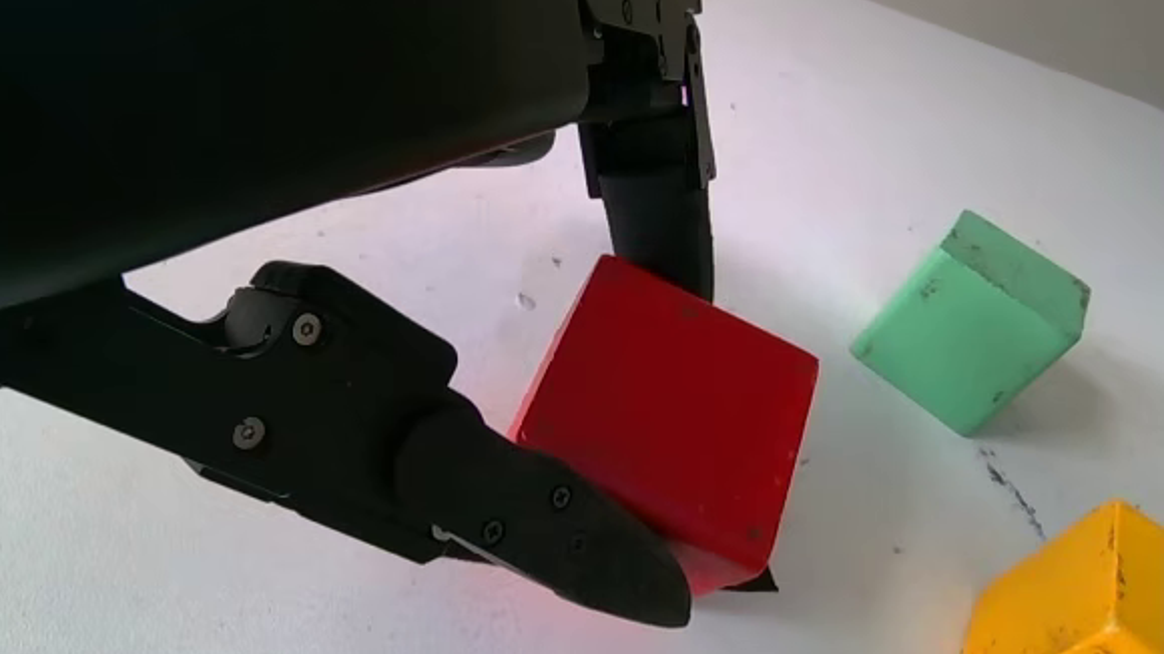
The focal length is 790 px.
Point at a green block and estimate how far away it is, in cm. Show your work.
Location: (988, 311)
Opposite edges: (915, 401), (1039, 254)
Size in the image = sqrt((1039 - 915)^2 + (401 - 254)^2) = 192 px
Physical size: about 5.7 cm
Distance from the camera = focal length * physical size / size in the image = 790 * 5.7 / 192 = 23.5 cm
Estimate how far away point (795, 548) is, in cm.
17.7
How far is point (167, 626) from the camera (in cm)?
12.3
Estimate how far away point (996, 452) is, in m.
0.232
